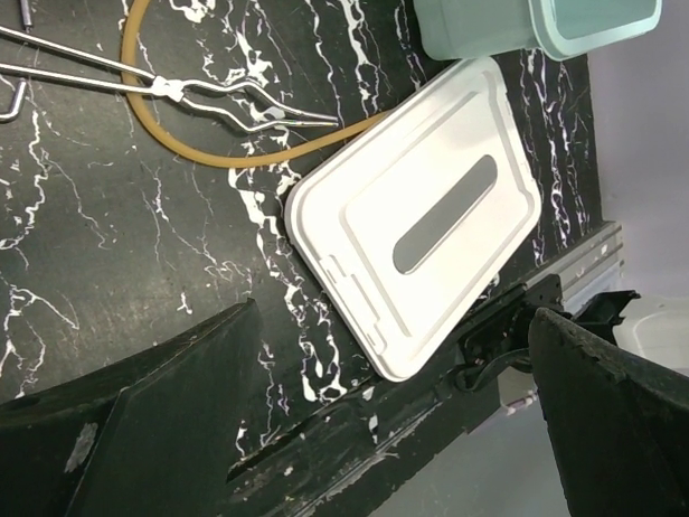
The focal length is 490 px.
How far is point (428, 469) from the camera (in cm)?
51.0
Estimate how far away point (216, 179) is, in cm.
33.5
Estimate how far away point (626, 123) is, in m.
0.680
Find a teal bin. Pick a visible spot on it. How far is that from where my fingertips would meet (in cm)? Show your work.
Where the fingertips would meet: pixel (390, 311), depth ≈ 14.9 cm
Teal bin: pixel (484, 18), depth ≈ 37.6 cm
Ahead = object depth - fingertip depth = 37.6 - 14.9 = 22.7 cm
Right of the fingertips ≈ 7.0 cm
Down from the fingertips ≈ -20.1 cm
Distance = sqrt(ahead^2 + right^2 + down^2) = sqrt(22.7^2 + 7.0^2 + (-20.1)^2) = 31.1 cm
